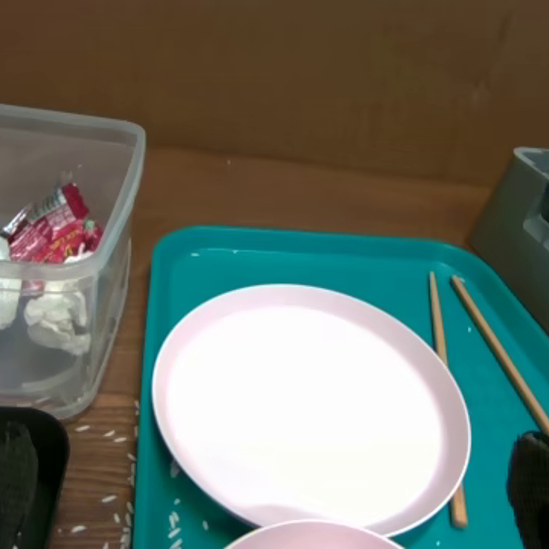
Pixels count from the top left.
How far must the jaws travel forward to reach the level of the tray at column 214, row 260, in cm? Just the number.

30.8

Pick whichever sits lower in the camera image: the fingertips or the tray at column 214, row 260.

the fingertips

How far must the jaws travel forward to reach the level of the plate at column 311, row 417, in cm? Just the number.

15.9

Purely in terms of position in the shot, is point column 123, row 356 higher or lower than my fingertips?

higher

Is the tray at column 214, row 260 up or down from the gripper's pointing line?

down

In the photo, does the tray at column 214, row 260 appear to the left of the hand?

yes

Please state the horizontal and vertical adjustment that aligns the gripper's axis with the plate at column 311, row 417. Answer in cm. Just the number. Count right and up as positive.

(+2.3, -13.5)

